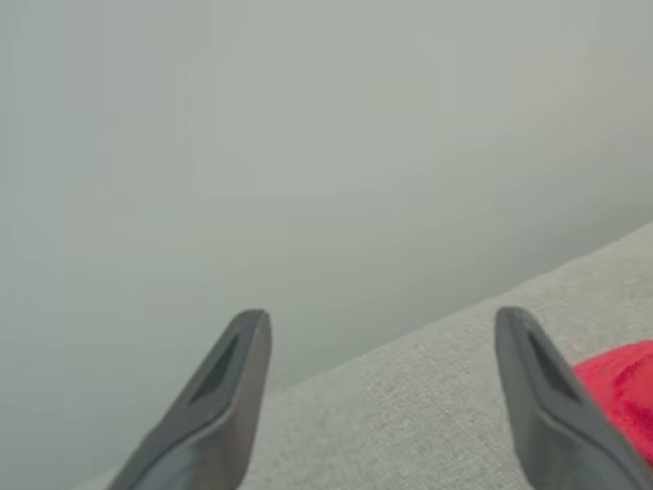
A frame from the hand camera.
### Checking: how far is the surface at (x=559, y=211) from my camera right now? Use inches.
26.8

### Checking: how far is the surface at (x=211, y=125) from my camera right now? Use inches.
19.9

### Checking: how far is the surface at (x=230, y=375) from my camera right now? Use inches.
3.5

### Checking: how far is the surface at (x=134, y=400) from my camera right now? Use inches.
23.1

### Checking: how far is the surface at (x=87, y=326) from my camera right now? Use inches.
21.3

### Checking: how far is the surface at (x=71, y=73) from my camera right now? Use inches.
17.9

